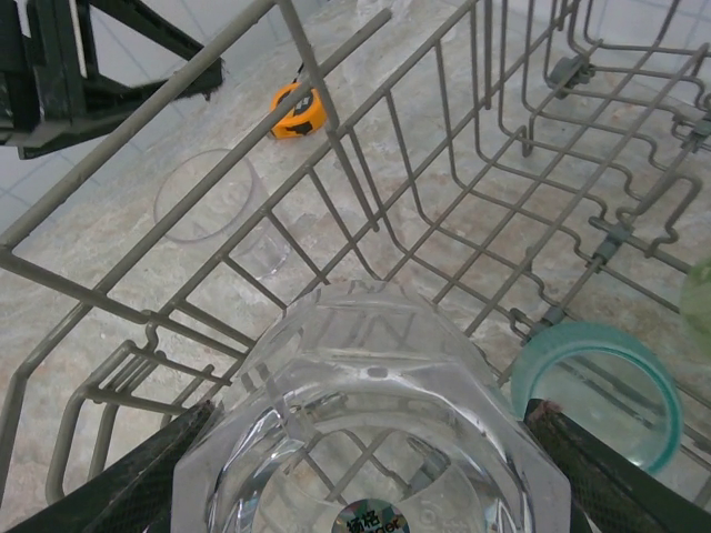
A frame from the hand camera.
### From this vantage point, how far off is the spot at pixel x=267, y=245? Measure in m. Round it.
Maybe 0.40 m.

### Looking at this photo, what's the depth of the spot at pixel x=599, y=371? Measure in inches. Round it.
Around 11 in.

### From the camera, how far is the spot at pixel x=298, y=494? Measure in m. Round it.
About 0.10 m.

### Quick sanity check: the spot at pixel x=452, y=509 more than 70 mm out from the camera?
Yep.

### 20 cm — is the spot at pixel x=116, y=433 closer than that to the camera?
Nope.

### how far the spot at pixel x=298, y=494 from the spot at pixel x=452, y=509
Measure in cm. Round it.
Roughly 4 cm in a straight line.

